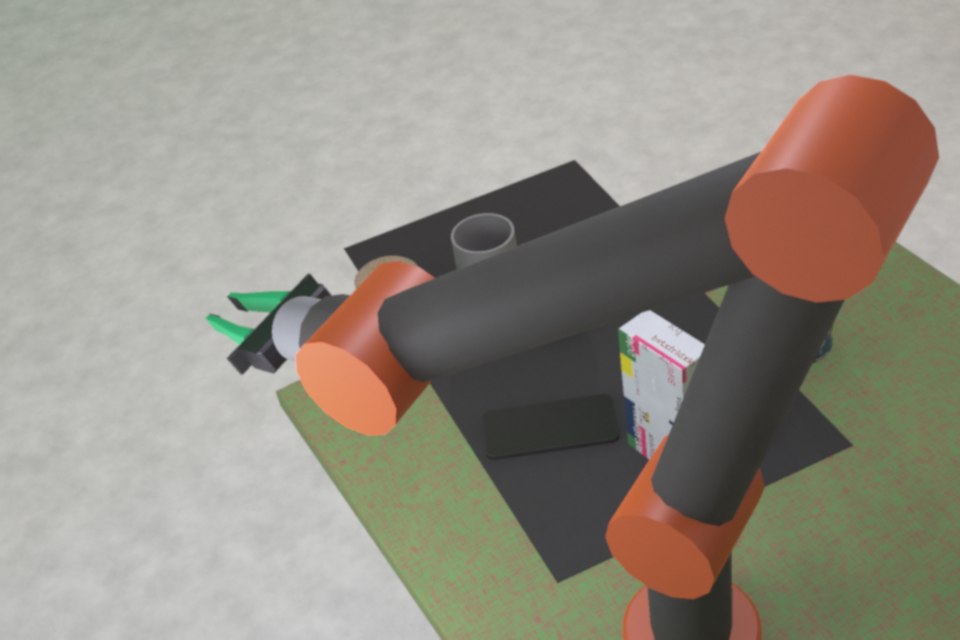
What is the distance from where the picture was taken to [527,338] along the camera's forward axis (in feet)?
2.985

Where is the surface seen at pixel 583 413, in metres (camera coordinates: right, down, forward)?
(0.112, 0.101, 1.412)

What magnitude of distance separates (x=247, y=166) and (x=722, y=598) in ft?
7.711

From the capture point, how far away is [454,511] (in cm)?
134.6

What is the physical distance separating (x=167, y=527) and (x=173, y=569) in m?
0.102

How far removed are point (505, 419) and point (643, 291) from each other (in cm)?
60.1

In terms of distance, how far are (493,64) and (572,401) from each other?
7.036ft

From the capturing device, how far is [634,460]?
1.363 metres

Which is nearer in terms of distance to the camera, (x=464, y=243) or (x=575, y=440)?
(x=575, y=440)

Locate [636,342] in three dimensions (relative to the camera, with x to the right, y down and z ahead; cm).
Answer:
(15.1, 2.2, 125.6)

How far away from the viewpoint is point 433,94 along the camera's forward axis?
336.0 cm

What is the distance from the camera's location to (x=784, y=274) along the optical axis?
0.772m

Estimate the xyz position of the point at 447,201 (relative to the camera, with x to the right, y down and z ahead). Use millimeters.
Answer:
(-75, -273, 3004)

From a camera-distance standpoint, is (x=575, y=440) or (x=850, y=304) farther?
(x=850, y=304)

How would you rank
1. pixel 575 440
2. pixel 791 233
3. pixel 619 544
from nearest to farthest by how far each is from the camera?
pixel 791 233, pixel 619 544, pixel 575 440

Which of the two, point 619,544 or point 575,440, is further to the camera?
point 575,440

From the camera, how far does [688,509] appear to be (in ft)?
3.269

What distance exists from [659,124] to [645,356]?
1949mm

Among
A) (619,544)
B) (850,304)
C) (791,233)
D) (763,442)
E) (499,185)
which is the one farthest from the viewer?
(499,185)

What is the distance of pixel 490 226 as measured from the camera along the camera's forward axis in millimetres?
1564

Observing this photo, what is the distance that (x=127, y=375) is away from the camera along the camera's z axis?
2.702 metres

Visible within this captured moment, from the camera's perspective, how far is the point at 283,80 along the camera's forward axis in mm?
3518

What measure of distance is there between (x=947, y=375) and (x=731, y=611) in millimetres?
426
